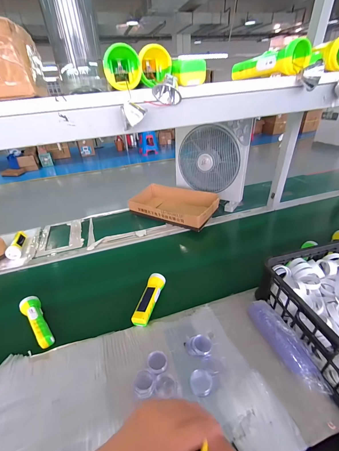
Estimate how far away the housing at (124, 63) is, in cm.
32.3
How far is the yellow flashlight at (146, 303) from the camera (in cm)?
64.5
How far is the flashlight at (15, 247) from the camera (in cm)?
93.8
